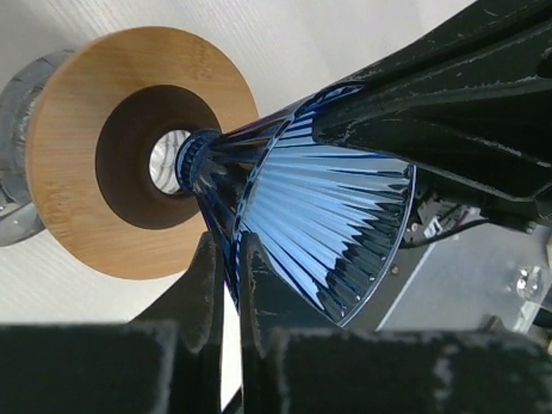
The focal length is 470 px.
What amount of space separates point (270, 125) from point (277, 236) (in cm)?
5.7

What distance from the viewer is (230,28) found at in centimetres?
34.5

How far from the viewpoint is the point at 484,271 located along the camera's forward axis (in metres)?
0.76

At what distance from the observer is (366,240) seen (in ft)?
0.64

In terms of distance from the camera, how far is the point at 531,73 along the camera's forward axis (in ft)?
0.40

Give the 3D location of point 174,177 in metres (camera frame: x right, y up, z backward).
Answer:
(-0.047, 0.014, -0.211)

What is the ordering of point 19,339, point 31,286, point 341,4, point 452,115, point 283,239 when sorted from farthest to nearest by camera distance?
point 341,4
point 31,286
point 283,239
point 452,115
point 19,339

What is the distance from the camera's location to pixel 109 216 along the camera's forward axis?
0.664 feet

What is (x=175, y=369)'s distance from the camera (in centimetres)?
4.1

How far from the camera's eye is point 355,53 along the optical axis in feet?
1.47

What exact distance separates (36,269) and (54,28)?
0.488 ft

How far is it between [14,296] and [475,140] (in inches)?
10.64

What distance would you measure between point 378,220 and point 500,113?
63 millimetres

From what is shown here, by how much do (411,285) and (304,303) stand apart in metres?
0.55

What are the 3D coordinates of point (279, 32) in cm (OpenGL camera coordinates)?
(0.3, 14.4, -37.9)

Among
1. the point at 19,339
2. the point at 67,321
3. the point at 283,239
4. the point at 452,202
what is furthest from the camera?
the point at 452,202

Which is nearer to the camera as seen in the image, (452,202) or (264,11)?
(264,11)

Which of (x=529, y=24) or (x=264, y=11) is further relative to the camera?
(x=264, y=11)

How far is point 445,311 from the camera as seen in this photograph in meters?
0.69

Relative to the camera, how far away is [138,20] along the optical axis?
29.5cm

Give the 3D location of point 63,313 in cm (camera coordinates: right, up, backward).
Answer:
(-14.3, -7.1, -30.5)

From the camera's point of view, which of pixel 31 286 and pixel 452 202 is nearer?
pixel 31 286

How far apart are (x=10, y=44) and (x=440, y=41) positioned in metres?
0.23
